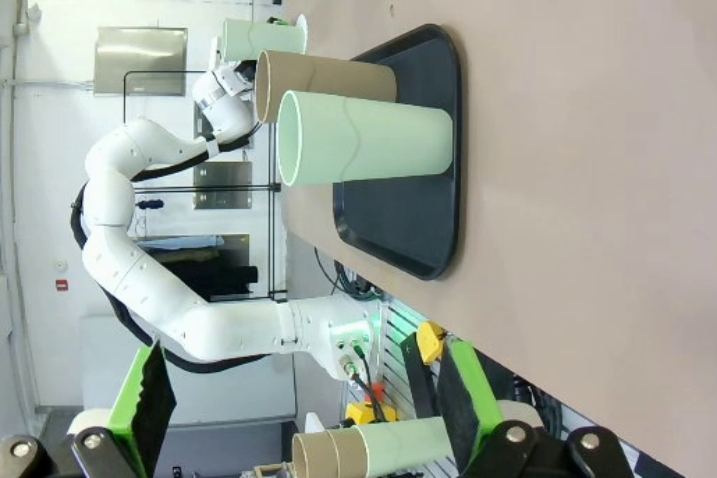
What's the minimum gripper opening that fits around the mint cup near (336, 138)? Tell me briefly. The width across the mint cup near (336, 138) works out to 2.8 in.
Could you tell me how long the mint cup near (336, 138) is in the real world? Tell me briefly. Taking its longest dimension, the mint cup near (336, 138) measures about 6.7 in.
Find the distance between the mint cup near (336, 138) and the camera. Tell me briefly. The mint cup near (336, 138) sits 16.7 in from the camera.
